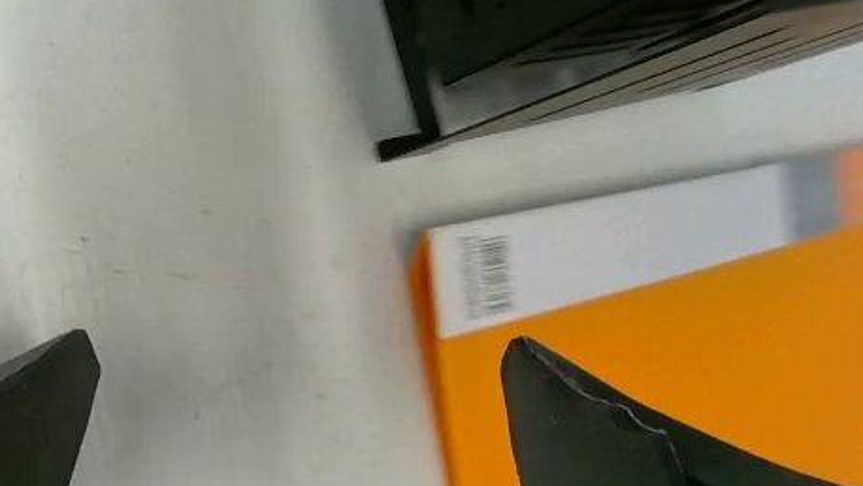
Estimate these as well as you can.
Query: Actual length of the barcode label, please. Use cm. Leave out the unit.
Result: 2.5
